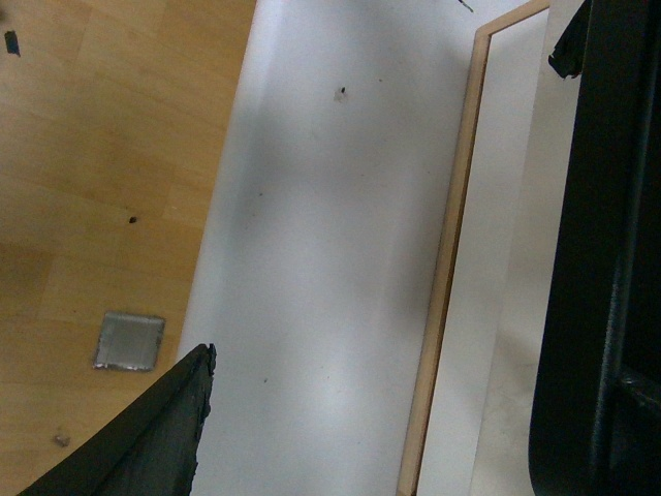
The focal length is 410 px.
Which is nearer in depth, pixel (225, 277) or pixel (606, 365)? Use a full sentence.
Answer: Of pixel (225, 277) and pixel (606, 365), the one in front from the camera's view is pixel (606, 365).
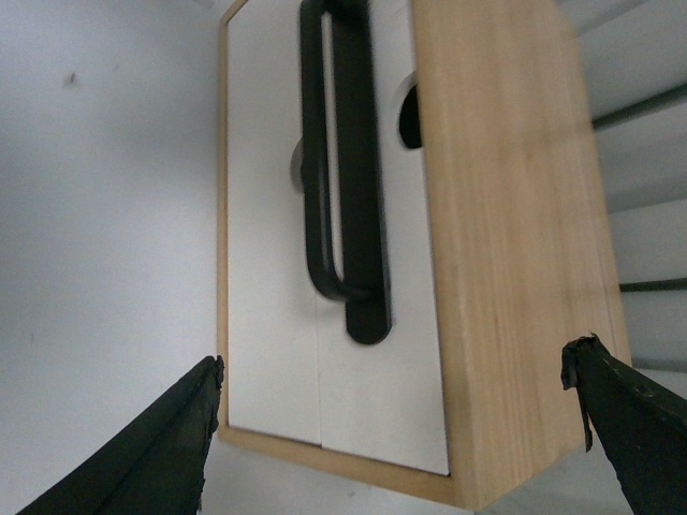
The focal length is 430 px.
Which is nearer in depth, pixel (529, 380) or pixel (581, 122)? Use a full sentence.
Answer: Of pixel (529, 380) and pixel (581, 122), the one in front from the camera's view is pixel (529, 380).
